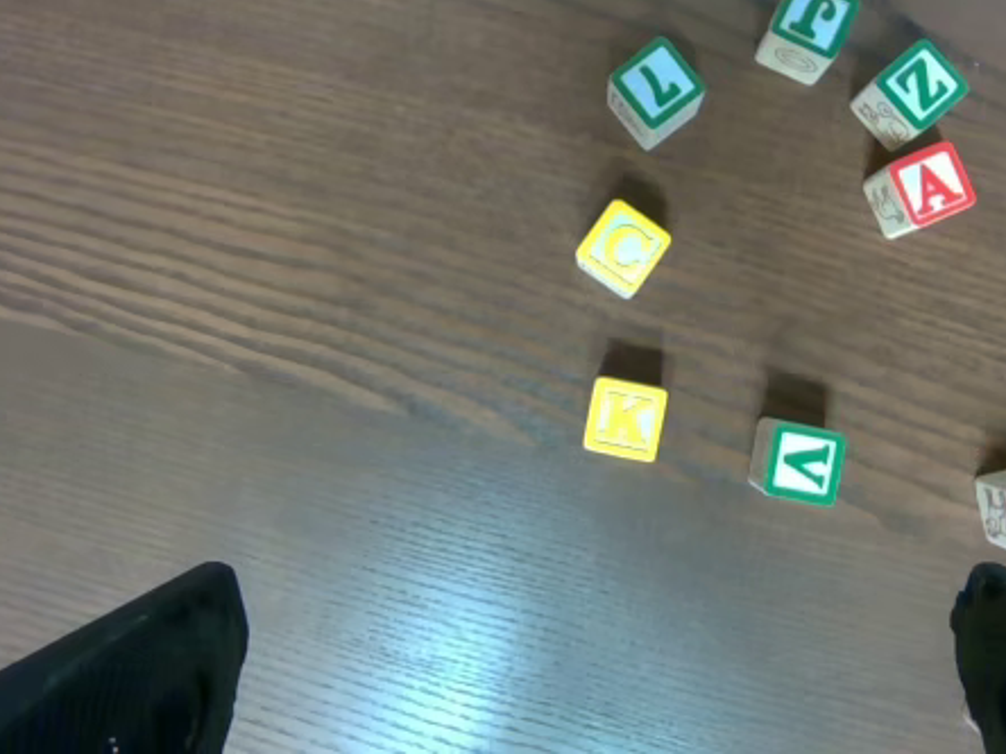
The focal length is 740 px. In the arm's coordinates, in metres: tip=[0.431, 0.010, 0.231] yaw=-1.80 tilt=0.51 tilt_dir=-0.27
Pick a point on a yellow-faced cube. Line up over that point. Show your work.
Yellow-faced cube: at (624, 245)
Going straight down, the gripper lands at: (577, 449)
Error right in the picture: about 0.019 m
Error up in the picture: about 0.087 m
Picture right, in the arm's axes = (cos(yaw), sin(yaw)) = (cos(-1.80), sin(-1.80)) = (-0.227, -0.974)
Picture up, in the arm's axes = (-sin(yaw), cos(yaw)) = (0.974, -0.227)
Move = error right * picture right + error up * picture up = 0.019 * (-0.227, -0.974) + 0.087 * (0.974, -0.227) = (0.080, -0.038) m
Goal = tip + move = (0.431, 0.010) + (0.080, -0.038) = (0.511, -0.028) m
Distance to move = sqrt(0.080^2 + (-0.038)^2) = 0.089 m
Lined up before the move (within 0.02 m)? 0.089 >= 0.02, so no
